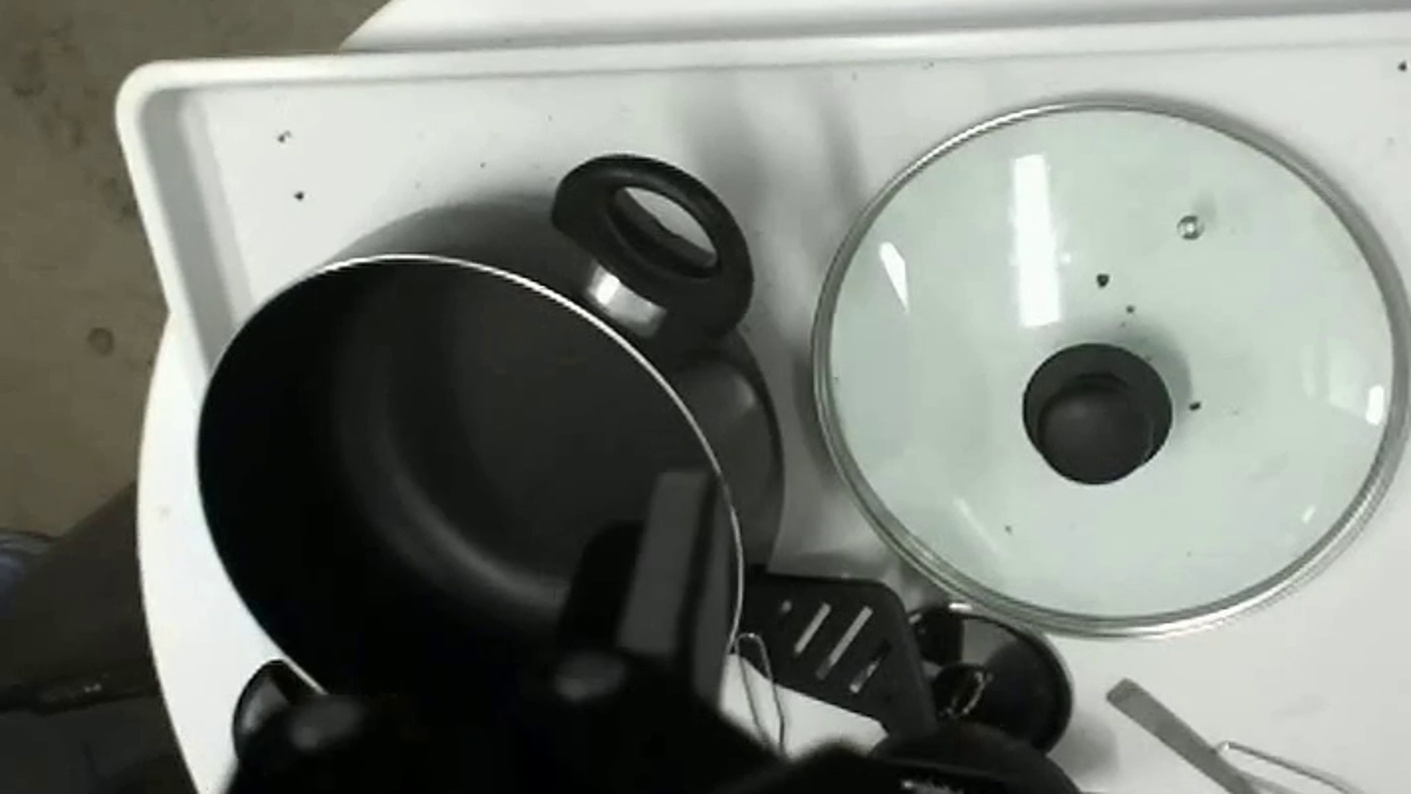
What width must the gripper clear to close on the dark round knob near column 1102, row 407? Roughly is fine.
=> Roughly 57 mm
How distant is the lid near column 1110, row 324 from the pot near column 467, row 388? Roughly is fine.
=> Roughly 311 mm
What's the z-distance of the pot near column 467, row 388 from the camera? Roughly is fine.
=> Roughly 707 mm
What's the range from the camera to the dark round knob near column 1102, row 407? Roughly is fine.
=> Roughly 575 mm
